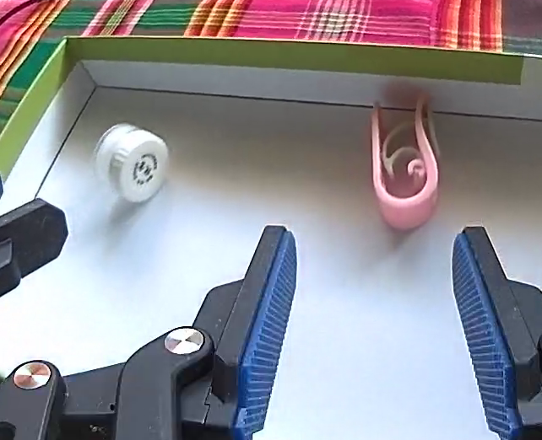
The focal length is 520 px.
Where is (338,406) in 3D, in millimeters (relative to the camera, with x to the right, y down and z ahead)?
(18, 59, 155)

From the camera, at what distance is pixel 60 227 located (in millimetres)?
144

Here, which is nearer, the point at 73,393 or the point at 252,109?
the point at 73,393

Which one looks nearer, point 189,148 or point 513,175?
point 513,175

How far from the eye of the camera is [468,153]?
180 mm

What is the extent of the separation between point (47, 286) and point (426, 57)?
174mm

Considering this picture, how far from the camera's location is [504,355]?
77 mm

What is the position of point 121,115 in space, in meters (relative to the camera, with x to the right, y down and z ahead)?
(-0.072, -0.047, 0.236)

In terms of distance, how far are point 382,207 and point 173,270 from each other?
0.262 feet

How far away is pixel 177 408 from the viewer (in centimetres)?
7.5

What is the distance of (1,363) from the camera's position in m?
0.192

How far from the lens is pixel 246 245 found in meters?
0.189

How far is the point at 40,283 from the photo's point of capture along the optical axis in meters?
0.205

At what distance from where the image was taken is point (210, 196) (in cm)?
20.2

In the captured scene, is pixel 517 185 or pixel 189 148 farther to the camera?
pixel 189 148

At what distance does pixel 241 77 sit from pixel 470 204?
104mm

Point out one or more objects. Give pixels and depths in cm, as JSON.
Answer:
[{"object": "pink clip", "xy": [405, 172], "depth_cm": 17.0}, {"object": "small white jar", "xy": [131, 163], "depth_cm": 19.3}]

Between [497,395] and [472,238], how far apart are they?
43 mm
